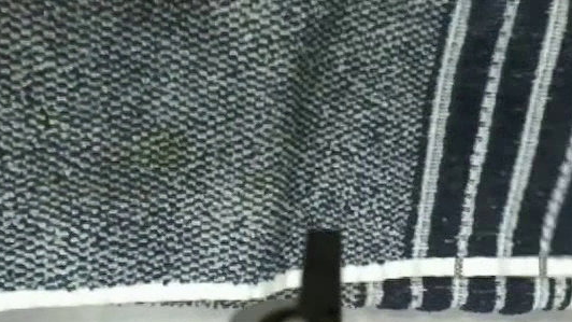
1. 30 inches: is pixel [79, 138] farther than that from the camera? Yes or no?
no
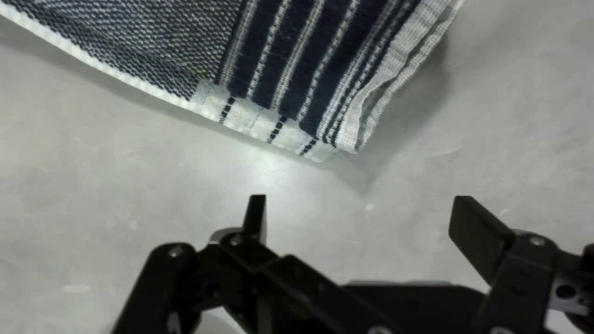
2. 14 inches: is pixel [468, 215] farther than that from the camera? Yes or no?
no
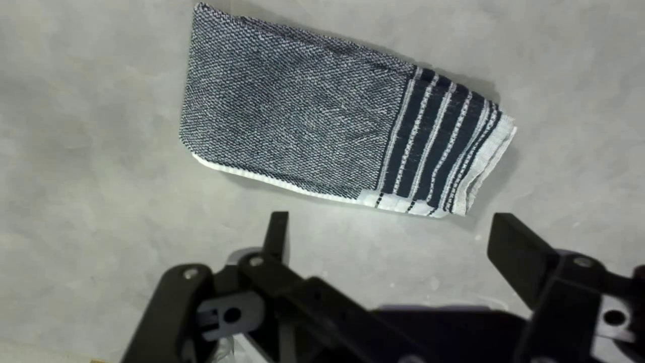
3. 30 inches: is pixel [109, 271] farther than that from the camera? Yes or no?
no
